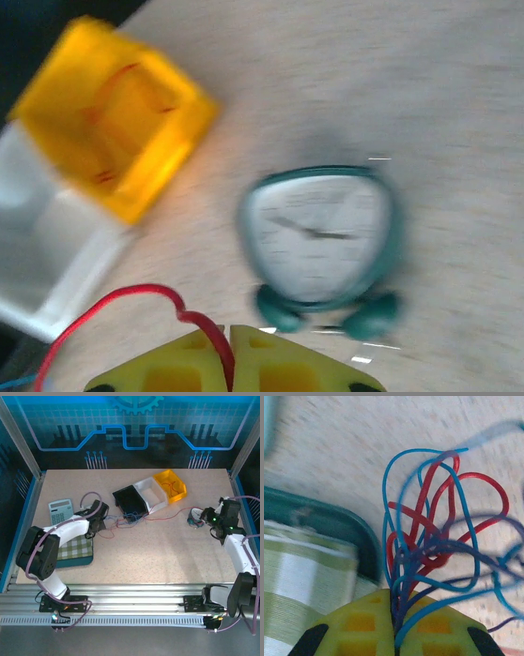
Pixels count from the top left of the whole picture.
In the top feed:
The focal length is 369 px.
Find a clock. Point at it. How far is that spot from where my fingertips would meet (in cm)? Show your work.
Where the fingertips would meet: at (229, 344), depth ≈ 9.3 cm
Clock: at (321, 231), depth ≈ 19.8 cm
Ahead = object depth - fingertip depth = 19.8 - 9.3 = 10.5 cm
Right of the fingertips ≈ 5.1 cm
Down from the fingertips ≈ -2.2 cm
Straight-line distance = sqrt(ahead^2 + right^2 + down^2) = sqrt(10.5^2 + 5.1^2 + (-2.2)^2) = 11.9 cm
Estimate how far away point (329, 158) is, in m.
0.257
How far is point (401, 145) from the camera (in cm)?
23.2
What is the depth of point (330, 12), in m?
0.291
